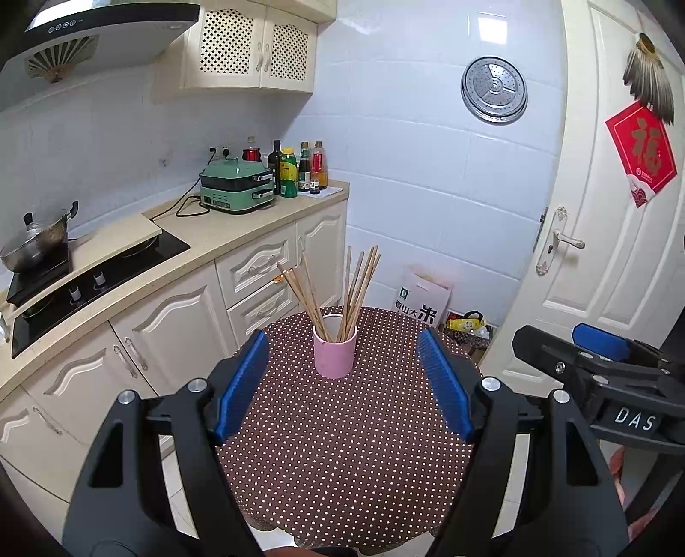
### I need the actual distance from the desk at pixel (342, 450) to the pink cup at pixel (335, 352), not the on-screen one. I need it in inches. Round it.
7in

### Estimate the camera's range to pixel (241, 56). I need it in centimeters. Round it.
75cm

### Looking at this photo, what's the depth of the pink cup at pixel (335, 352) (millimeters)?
447mm

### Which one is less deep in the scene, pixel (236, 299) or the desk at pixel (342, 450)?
the desk at pixel (342, 450)

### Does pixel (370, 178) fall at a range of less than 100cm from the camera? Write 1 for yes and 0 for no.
0

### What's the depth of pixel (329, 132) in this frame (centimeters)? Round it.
124cm

